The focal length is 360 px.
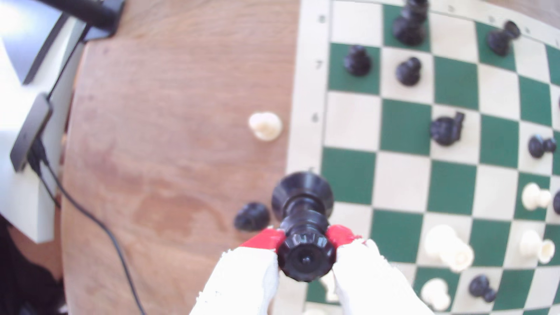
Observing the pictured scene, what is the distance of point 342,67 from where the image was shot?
0.242 meters

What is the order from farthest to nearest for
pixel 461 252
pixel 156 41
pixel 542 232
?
pixel 156 41 > pixel 542 232 > pixel 461 252

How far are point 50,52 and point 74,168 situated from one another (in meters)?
0.149

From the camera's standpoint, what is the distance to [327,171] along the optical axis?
0.242m

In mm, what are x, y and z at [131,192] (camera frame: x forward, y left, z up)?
(266, 132, -22)

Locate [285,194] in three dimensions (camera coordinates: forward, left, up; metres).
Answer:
(0.136, 0.003, -0.011)

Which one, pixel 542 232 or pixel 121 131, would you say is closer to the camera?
pixel 542 232

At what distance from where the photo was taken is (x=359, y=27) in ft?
0.788

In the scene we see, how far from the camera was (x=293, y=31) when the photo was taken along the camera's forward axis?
0.248 metres

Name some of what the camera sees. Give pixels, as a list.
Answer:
- black queen [304,229]

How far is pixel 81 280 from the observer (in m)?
0.275

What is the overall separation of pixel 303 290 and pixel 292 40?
0.590 feet

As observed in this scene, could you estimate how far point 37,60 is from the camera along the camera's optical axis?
0.288 meters

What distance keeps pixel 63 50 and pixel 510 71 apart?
0.426 m

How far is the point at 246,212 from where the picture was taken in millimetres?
235

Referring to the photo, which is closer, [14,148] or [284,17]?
[284,17]

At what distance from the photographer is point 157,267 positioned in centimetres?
26.1

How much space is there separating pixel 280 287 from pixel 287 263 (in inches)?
6.02
